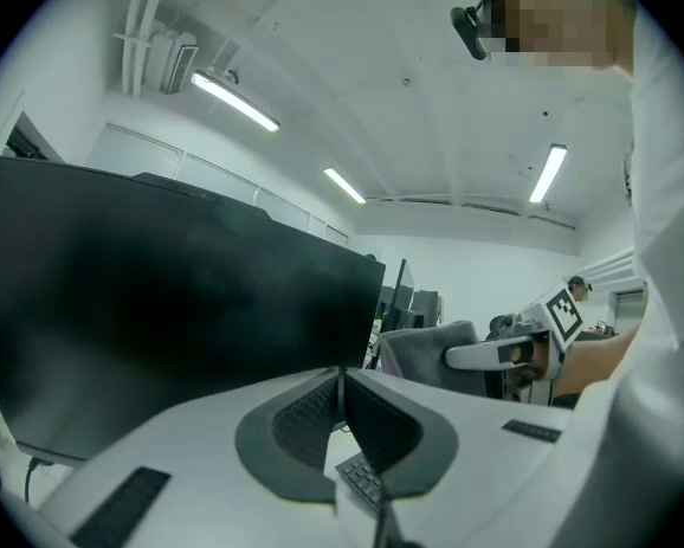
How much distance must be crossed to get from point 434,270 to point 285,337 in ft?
13.680

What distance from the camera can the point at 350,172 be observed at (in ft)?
13.098

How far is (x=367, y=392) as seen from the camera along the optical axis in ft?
0.262

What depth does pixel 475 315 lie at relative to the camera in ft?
10.051

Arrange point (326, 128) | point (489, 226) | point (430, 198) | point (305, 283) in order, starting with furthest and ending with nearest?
point (430, 198), point (489, 226), point (326, 128), point (305, 283)

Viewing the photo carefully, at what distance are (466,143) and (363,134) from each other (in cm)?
172.7

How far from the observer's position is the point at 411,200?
4458mm

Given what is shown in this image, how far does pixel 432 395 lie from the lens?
0.066 meters

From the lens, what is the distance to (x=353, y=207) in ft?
16.131

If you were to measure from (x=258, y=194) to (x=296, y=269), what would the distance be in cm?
320.7

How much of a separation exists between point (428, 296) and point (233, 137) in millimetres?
3402

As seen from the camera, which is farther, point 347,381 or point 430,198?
point 430,198

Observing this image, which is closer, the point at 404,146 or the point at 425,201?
the point at 404,146

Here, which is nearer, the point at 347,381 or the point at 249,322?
the point at 347,381

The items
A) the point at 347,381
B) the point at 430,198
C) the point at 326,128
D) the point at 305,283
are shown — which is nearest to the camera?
the point at 347,381

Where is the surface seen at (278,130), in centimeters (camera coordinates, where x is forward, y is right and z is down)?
(272.7, -116.7, -267.3)

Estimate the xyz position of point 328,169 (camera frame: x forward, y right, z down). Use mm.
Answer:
(2935, -241, -1859)

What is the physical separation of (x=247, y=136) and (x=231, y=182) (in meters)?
0.876

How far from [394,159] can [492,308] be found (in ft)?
11.746

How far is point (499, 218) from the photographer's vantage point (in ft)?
10.465

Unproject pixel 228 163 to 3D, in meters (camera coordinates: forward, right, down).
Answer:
(2.251, -1.731, -1.715)

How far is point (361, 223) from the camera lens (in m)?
5.170

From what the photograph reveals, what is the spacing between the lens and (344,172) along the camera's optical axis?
4.014m
